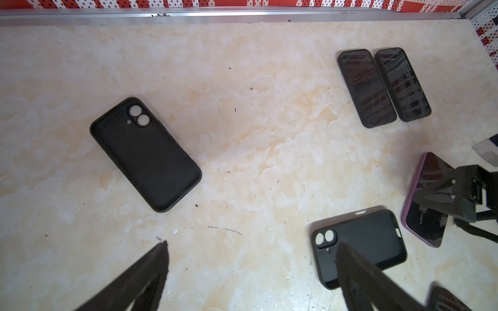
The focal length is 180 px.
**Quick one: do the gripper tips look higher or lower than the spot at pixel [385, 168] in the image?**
lower

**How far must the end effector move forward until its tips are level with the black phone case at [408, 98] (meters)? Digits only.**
0.291

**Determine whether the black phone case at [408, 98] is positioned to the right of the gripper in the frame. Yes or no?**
yes

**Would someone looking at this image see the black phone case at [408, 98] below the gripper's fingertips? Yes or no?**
no

